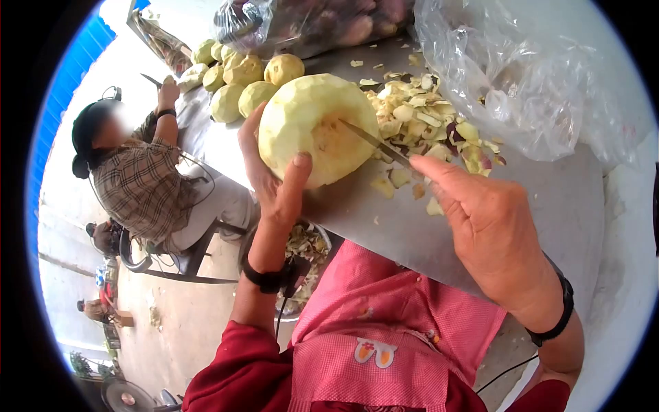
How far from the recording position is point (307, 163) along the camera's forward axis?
0.178 meters

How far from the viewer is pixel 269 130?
17.3 cm

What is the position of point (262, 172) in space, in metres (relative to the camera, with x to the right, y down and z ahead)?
(-0.089, -0.039, 0.204)

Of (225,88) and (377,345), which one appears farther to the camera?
(225,88)

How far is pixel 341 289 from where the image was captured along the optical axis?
1.364ft

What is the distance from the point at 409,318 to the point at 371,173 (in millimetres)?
305

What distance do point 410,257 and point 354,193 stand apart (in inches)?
4.20

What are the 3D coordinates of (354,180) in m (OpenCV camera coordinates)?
(0.007, -0.040, 0.280)

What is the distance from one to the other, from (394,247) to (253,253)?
18.1 centimetres

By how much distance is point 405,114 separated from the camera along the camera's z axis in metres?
0.250

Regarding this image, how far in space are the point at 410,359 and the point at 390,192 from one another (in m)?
0.246

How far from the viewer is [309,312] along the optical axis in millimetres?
418

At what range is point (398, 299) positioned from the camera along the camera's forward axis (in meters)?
0.403

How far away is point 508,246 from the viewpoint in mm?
101

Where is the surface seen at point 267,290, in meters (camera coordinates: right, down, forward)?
(-0.118, 0.116, 0.274)

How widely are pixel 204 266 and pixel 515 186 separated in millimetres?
1736

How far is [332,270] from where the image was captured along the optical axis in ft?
1.433

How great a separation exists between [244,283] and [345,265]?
8.76 inches

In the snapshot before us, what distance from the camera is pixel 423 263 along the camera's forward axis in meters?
0.222
